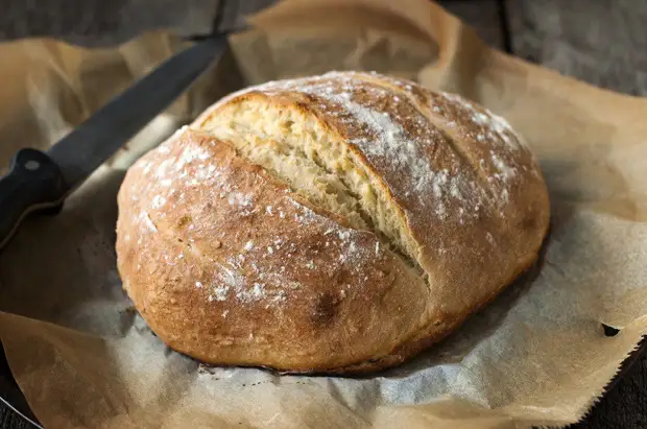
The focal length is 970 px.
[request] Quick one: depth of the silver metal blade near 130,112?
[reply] Estimated at 60 centimeters.
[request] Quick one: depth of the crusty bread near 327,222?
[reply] Estimated at 47 centimeters.
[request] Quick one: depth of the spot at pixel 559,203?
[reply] Estimated at 57 centimeters.
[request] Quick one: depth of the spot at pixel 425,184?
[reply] Estimated at 49 centimeters.
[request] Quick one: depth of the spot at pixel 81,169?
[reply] Estimated at 57 centimeters.
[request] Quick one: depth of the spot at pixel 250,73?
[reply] Estimated at 68 centimeters.
